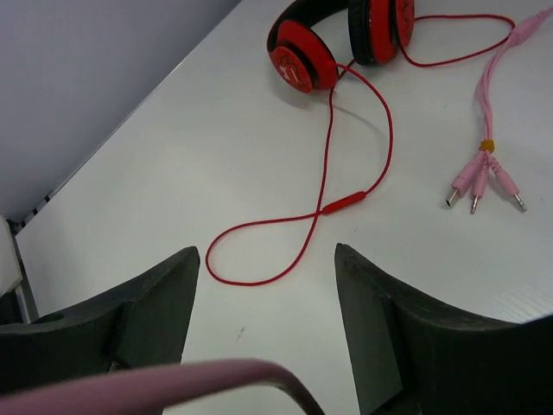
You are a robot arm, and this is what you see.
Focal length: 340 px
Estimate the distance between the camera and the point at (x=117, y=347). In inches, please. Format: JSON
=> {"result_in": 3.0}
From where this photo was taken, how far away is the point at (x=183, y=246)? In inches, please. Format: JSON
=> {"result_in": 15.0}
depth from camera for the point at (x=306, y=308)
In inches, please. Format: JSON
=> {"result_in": 11.3}
